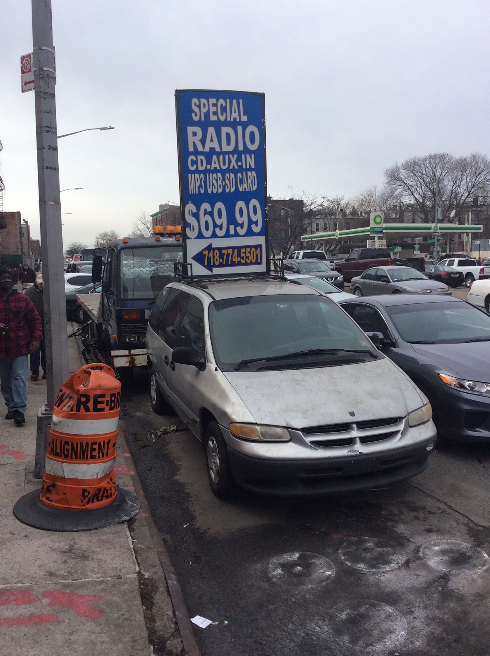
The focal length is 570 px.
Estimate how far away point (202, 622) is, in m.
3.268
